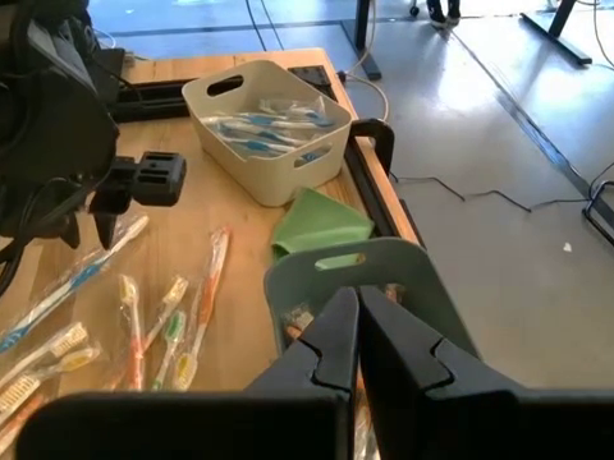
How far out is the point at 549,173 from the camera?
5.979 ft

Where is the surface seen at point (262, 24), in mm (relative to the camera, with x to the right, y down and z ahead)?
(-296, -1387, 2790)

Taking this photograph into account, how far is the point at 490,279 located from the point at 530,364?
12.53 inches

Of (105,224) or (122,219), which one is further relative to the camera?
(122,219)

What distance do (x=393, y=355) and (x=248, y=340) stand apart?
33.1 centimetres

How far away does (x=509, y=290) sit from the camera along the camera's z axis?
4.625 ft

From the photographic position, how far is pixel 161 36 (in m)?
2.64

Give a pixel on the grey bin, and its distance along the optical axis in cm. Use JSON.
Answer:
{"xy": [352, 271], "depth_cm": 37.6}

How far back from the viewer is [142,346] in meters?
0.37

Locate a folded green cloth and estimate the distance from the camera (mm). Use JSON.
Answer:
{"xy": [321, 220], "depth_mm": 466}

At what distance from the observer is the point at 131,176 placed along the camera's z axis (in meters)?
0.34

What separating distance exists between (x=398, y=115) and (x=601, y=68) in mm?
1458

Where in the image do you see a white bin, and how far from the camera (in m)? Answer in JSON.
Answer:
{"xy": [270, 128], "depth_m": 0.512}

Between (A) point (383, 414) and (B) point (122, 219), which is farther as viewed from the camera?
(B) point (122, 219)

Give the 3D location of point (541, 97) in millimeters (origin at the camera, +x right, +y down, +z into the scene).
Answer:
(1313, -740, 2247)

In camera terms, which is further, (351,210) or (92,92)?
(351,210)

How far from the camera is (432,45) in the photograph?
8.783 feet

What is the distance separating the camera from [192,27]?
2.73 metres

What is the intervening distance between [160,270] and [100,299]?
0.06 metres

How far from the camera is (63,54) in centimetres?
22.1
